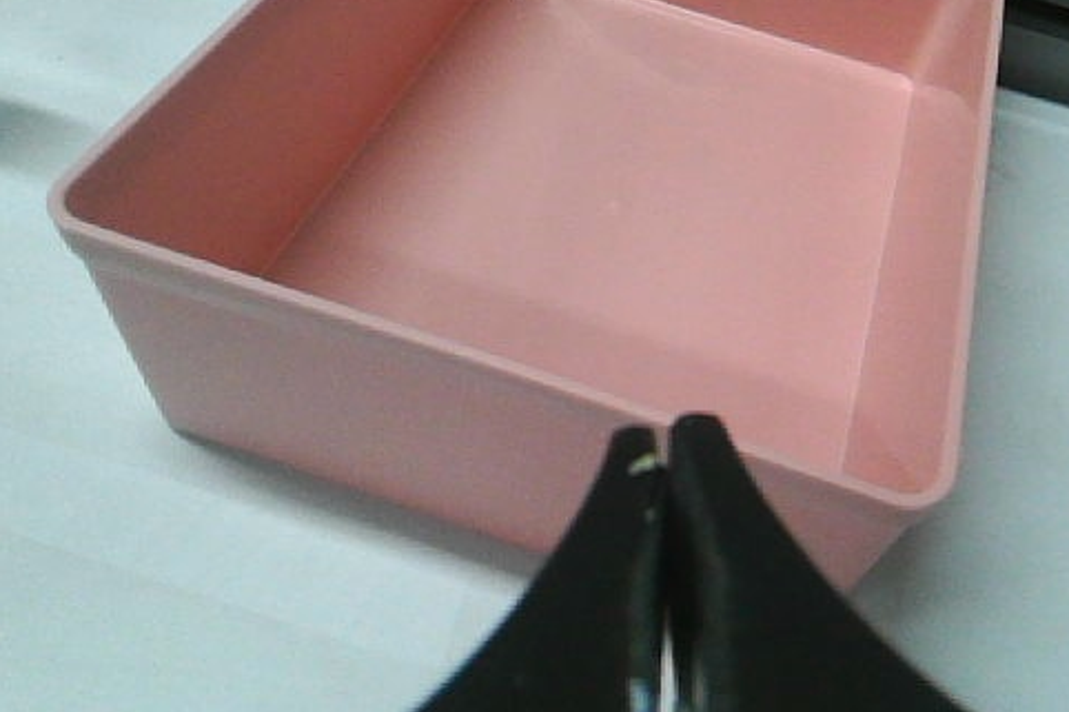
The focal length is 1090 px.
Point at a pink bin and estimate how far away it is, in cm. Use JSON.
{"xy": [595, 138], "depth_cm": 47.4}
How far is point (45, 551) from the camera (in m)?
0.316
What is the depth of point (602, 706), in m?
0.066
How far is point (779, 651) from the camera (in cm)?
7.2
